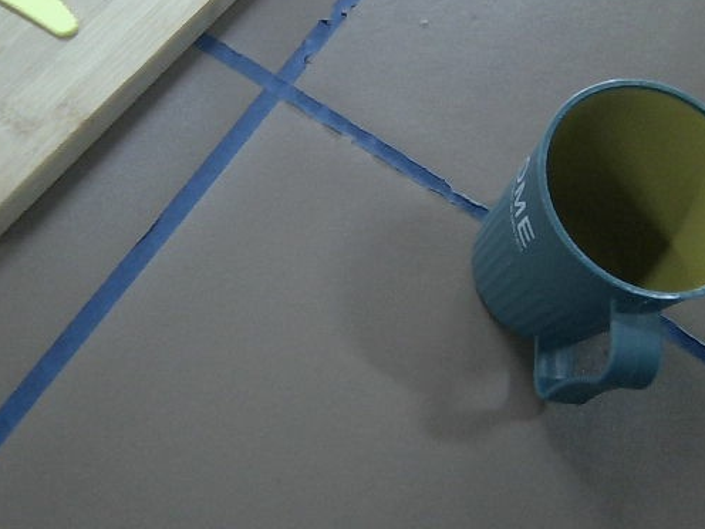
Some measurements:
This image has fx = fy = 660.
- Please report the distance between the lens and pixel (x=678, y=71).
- 36.5cm
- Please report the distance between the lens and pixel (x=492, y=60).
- 35.3cm
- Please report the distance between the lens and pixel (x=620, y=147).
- 27.4cm
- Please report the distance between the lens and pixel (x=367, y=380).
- 29.0cm
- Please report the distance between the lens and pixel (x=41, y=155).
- 28.9cm
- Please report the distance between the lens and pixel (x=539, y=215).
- 22.7cm
